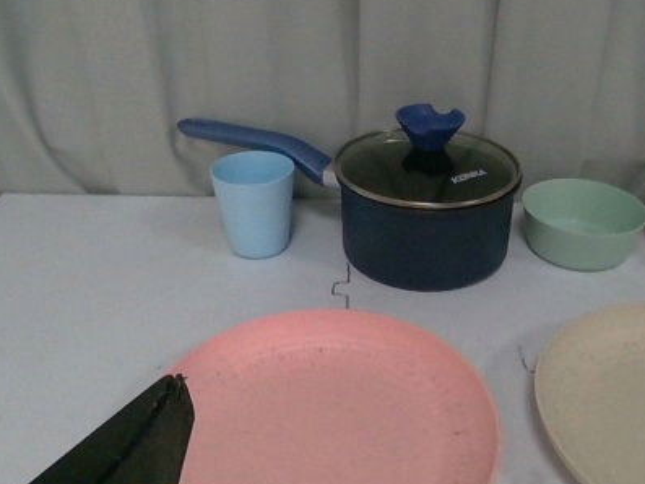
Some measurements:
Depth reading at pixel (588, 293)? (Unit: centimeters)
Answer: It's 56.1 centimeters away.
Depth reading at pixel (546, 354)? (Unit: centimeters)
Answer: It's 45.2 centimeters away.
Depth reading at pixel (20, 155)? (Unit: centimeters)
Answer: It's 71.4 centimeters away.
Depth reading at pixel (364, 259)? (Unit: centimeters)
Answer: It's 58.3 centimeters away.
